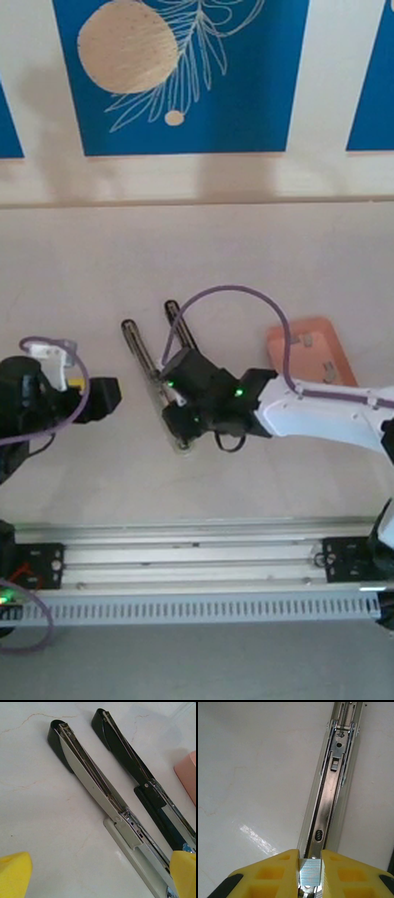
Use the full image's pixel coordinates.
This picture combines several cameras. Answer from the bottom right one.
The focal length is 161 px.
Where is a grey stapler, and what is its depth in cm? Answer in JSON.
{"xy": [327, 812], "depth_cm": 12.1}
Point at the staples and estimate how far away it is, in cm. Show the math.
Pixel: (310, 877)
Edges: (310, 858), (310, 886)
Size in the image = 886 - 858 = 28 px
Real size ~ 1.6 cm
Depth = focal length * real size / size in the image = 161 * 1.6 / 28 = 9.2 cm
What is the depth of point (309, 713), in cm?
15.7
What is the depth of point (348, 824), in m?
0.144
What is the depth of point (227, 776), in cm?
17.0
